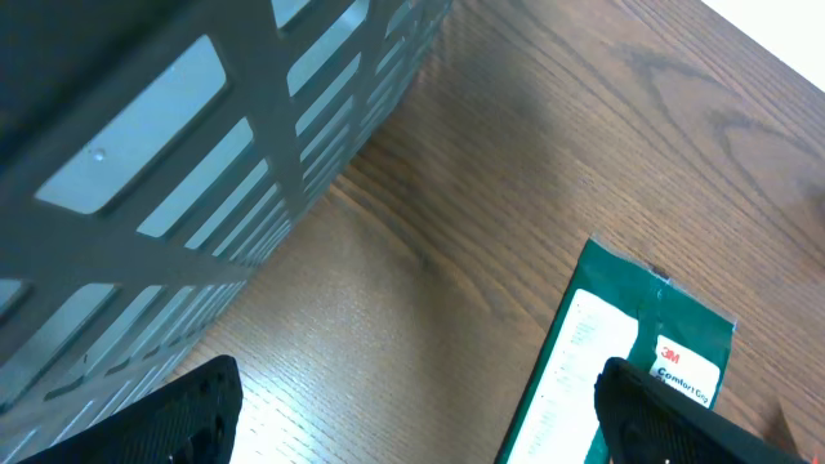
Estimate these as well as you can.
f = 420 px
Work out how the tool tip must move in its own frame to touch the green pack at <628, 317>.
right 15.6 cm, then down 11.8 cm, then forward 17.6 cm
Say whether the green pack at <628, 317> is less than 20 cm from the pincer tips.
no
